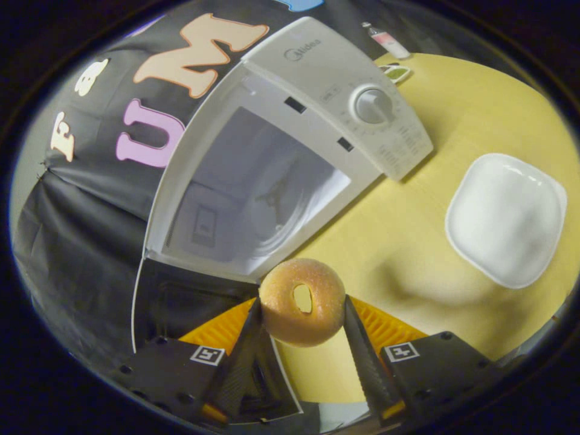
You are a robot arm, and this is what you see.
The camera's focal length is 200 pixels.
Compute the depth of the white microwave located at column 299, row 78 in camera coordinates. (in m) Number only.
0.113

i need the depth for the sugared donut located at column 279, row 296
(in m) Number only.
0.124

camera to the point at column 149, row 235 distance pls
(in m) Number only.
0.242

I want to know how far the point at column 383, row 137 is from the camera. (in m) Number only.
0.165

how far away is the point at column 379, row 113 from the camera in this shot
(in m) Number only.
0.135

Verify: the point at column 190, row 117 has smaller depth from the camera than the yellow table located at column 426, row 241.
No.

